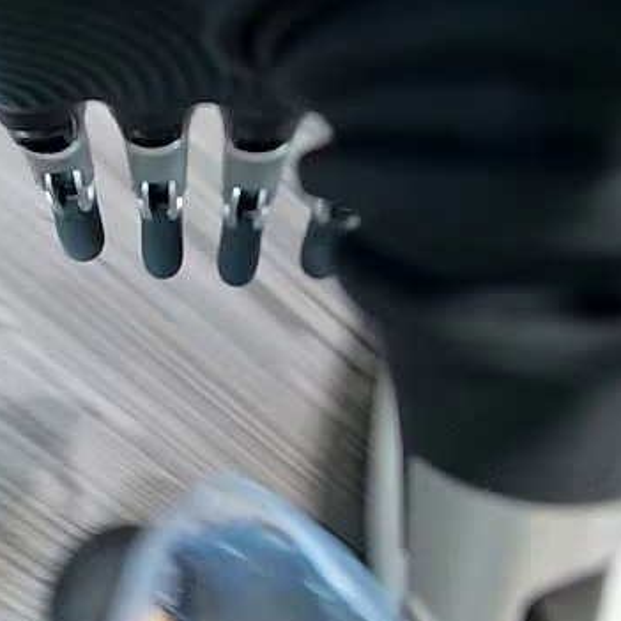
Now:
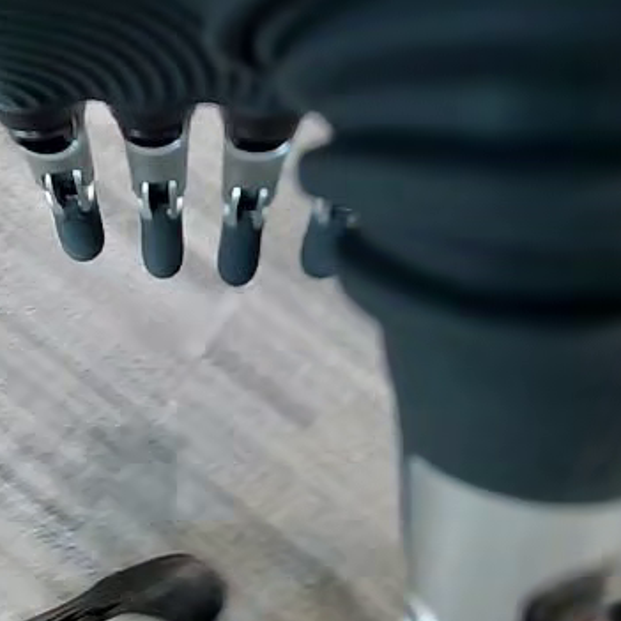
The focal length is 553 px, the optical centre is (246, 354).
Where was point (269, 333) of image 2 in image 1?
[0, 371]
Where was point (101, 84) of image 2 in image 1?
on the gripper
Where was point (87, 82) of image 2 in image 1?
on the gripper
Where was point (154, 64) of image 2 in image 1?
on the gripper
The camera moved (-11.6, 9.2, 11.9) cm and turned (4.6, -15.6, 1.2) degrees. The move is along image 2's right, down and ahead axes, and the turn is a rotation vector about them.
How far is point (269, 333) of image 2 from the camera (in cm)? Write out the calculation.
Match in image 1: (0, 371)
Lens distortion: small
Corrected for the turn = (0, 371) rotated by (-4.6, 15.6, -1.2) degrees = (165, 416)
Disparity in x = 165 - 269 = -104 px
Pixels from centre = 165 - 246 = -81 px
Depth = (focal length × move right - pixels from centre × move ahead) / disparity = (553 × (-11.6) - (-81) × 11.9) / (-104) = (-6414.8 - (-963.9)) / (-104) = -5450.9 / (-104) = 52.4 cm
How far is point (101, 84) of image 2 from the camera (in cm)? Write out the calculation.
Match in image 1: it moves with the camera, so can't triangulate
Depth by eye ≈ 9.2 cm
